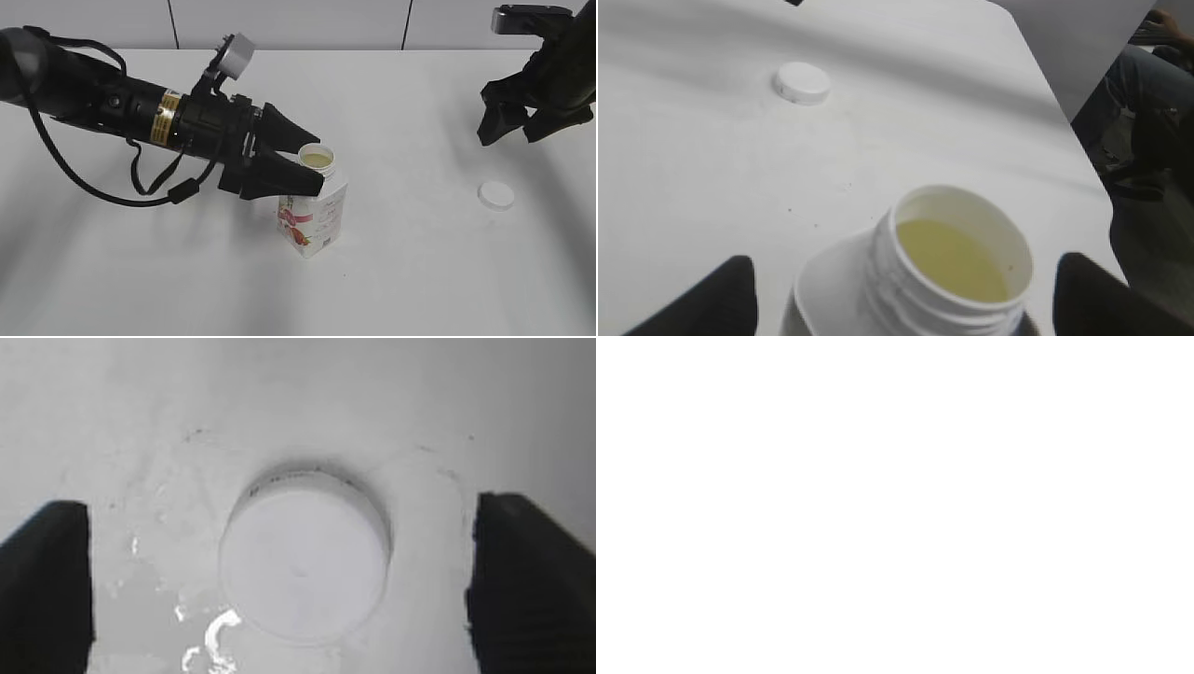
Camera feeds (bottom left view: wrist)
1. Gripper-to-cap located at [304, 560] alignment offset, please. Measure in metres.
0.005 meters to the right and 0.036 meters down, then it's aligned.
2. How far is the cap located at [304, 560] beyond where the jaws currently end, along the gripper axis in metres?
0.047 meters forward.
